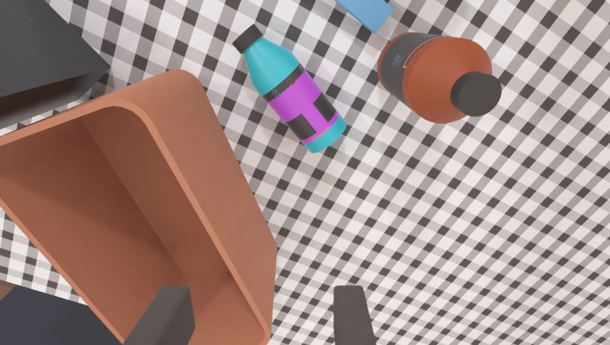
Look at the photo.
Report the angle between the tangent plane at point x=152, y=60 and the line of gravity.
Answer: 90°
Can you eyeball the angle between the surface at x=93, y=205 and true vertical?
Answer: 0°
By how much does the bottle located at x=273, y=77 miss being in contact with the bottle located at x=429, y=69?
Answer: 0.06m
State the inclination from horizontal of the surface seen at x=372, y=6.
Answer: 0°
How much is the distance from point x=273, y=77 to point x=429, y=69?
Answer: 0.14m
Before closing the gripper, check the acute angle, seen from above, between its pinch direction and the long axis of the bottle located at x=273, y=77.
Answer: 53°
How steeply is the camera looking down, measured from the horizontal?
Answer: 64°
